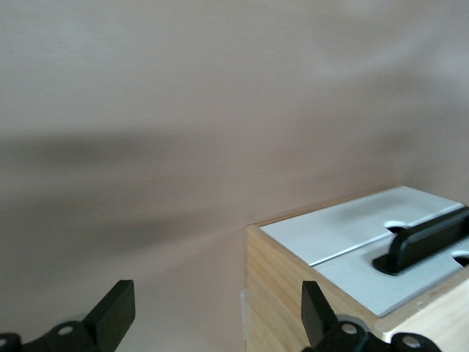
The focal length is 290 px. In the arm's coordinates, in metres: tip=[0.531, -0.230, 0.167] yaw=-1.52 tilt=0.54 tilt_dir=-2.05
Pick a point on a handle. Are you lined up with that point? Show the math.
Handle: at (425, 242)
Spot straight below the gripper: (152, 188)
Offset right in the image ≈ 0.239 m
Offset up in the image ≈ -0.053 m
Image right, in the arm's axes = (cos(yaw), sin(yaw)) = (cos(-1.52), sin(-1.52)) = (0.051, -0.999)
Image up, in the arm's axes = (-sin(yaw), cos(yaw)) = (0.999, 0.051)
Move = offset right * image right + offset up * image up = 0.239 * (0.051, -0.999) + (-0.053) * (0.999, 0.051) = (-0.041, -0.241) m
New position = tip + move = (0.531, -0.230) + (-0.041, -0.241) = (0.490, -0.471) m
Distance to move = sqrt((-0.041)^2 + (-0.241)^2) = 0.244 m
Lined up (within 0.02 m)? 0.244 >= 0.02, so no
